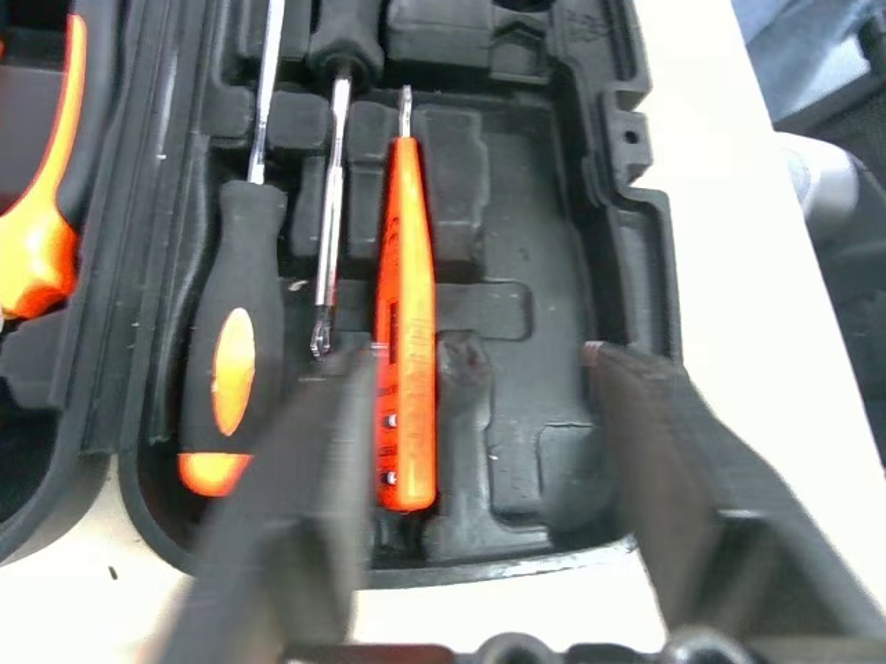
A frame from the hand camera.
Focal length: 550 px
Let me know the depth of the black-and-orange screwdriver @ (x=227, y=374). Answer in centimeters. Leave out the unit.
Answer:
13
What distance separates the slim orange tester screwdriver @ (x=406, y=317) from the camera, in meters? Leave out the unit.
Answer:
0.15
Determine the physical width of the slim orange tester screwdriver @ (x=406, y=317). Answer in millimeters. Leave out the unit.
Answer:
17
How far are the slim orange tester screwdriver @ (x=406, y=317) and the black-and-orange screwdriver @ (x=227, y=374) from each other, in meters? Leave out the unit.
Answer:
0.05
